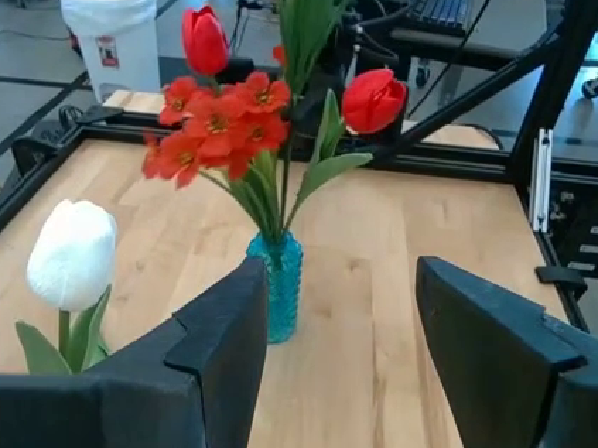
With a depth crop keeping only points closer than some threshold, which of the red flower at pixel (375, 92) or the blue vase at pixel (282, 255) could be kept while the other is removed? the red flower
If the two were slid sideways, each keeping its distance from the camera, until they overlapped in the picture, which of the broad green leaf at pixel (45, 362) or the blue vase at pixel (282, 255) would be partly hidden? the blue vase
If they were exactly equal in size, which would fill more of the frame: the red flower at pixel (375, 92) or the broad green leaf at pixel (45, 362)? the broad green leaf
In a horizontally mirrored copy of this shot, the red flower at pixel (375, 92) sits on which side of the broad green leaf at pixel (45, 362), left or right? left
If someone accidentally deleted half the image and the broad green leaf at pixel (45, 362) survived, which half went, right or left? right
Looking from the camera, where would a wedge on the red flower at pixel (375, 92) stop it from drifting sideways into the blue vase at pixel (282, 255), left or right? left
